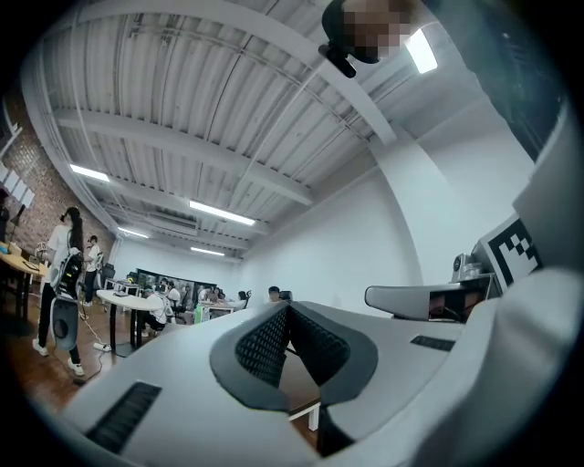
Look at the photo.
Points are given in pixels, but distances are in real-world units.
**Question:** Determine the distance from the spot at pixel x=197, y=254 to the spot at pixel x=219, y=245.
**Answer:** 0.91 meters

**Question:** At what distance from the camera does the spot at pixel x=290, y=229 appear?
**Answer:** 3.27 meters

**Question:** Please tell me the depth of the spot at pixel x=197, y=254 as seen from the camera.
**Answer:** 4.56 meters

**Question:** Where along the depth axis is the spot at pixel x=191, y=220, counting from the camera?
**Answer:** 3.57 meters

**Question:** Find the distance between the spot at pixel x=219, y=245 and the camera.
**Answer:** 5.11 meters

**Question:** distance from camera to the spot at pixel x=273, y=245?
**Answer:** 3.72 meters

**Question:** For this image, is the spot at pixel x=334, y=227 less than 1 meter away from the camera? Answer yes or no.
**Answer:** no

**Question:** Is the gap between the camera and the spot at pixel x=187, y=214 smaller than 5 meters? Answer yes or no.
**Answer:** yes

